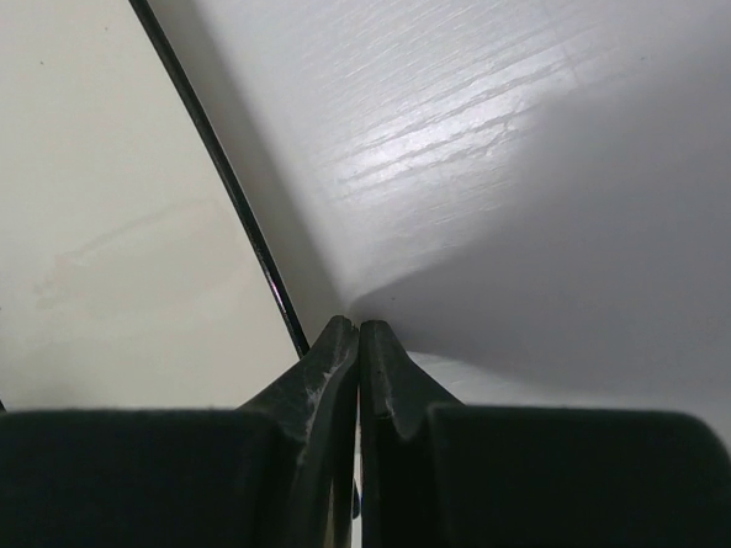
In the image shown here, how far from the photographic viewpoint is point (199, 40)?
137mm

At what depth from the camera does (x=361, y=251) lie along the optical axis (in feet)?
0.47

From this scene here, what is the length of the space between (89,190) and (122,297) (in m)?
0.04

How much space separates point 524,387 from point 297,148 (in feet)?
0.31

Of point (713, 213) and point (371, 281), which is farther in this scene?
point (371, 281)

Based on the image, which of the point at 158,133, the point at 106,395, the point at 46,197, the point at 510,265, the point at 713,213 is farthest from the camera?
the point at 106,395

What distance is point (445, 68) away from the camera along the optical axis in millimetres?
111

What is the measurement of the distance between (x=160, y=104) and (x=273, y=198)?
1.65 inches

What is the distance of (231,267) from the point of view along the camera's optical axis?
15.8cm

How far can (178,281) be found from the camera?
0.17m

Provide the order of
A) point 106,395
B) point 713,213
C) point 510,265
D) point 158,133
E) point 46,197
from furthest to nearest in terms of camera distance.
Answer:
1. point 106,395
2. point 46,197
3. point 158,133
4. point 510,265
5. point 713,213

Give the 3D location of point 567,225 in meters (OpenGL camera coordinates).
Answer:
(0.047, 0.011, -0.113)

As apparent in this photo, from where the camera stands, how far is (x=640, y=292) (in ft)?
0.37

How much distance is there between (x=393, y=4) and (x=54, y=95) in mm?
118

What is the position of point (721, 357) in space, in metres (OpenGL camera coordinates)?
(0.081, -0.019, -0.109)

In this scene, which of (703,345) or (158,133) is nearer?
(703,345)

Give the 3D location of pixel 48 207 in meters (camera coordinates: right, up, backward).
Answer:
(-0.120, 0.025, -0.182)

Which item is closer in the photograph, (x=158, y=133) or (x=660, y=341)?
(x=660, y=341)

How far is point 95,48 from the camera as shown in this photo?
0.467 feet

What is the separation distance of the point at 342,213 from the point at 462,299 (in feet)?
0.14

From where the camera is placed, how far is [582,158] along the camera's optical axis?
0.345 ft

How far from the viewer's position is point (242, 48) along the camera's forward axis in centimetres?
13.3

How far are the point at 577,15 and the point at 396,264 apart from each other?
74mm
